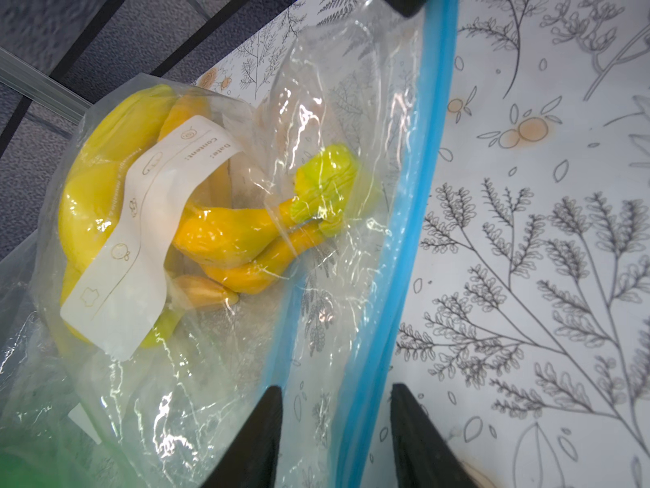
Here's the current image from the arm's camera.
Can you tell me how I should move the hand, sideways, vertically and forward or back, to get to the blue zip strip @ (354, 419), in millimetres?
Right by 10 millimeters, down by 39 millimeters and forward by 17 millimeters.

